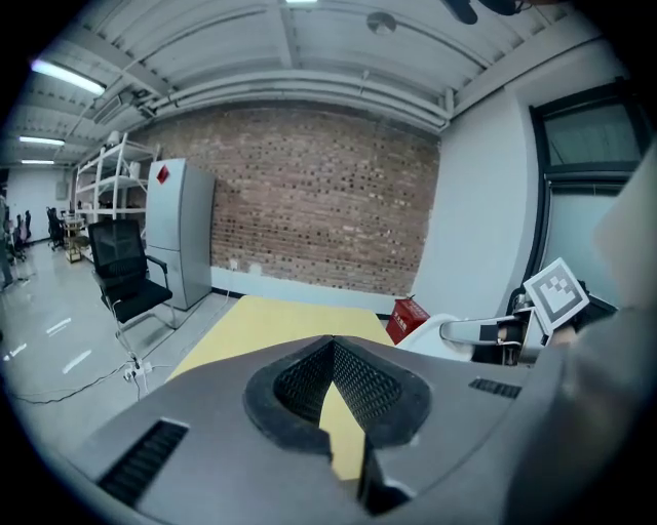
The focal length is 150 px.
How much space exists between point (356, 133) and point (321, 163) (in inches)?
20.63

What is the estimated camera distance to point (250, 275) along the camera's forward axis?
5.578 ft

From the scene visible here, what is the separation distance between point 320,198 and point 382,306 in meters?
1.49

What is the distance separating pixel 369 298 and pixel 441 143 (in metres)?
2.19

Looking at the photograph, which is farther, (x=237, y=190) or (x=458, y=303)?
(x=237, y=190)

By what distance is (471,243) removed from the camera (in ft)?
3.47

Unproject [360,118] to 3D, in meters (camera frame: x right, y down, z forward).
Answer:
(0.339, -1.579, 1.338)

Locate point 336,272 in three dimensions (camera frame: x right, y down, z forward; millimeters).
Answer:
(68, 133, 1745)

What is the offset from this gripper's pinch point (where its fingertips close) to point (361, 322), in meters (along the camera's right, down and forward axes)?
(0.115, 0.189, 0.463)

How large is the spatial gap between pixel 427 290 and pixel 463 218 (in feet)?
2.81

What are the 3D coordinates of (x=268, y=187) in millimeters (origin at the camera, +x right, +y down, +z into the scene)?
(-654, -780, 1486)

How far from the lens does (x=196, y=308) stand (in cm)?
132.9

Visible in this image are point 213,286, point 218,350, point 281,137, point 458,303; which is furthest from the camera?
point 213,286

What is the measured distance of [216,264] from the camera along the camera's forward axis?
1654 millimetres

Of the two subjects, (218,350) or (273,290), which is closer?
(218,350)

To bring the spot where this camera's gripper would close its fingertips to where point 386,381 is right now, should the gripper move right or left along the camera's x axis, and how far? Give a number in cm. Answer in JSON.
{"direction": "right", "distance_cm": 2.1}

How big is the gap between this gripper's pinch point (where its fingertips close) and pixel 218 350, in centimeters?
40.4

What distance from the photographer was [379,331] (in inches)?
20.69

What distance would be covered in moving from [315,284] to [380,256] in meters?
0.81

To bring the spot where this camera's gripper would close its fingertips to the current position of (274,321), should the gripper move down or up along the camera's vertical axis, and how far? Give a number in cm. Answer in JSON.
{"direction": "down", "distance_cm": 15.7}

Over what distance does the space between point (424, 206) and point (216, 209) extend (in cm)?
242.6

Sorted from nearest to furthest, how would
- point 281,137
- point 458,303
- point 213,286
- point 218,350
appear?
point 218,350 → point 458,303 → point 281,137 → point 213,286

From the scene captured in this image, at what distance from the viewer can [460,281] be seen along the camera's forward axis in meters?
1.15

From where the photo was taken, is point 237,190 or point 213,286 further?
point 213,286

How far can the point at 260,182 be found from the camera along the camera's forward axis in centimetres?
146.8

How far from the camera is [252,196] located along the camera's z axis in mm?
1498

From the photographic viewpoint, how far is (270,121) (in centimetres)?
130.0
